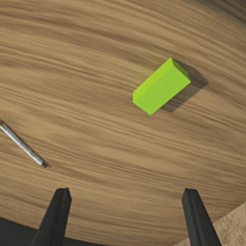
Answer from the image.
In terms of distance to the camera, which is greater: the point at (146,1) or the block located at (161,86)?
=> the block located at (161,86)
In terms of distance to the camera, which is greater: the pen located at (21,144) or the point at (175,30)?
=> the pen located at (21,144)
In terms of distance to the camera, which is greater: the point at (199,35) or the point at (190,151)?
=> the point at (190,151)
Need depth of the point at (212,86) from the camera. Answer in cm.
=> about 24.0 centimetres
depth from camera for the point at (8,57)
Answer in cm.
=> about 23.0 centimetres
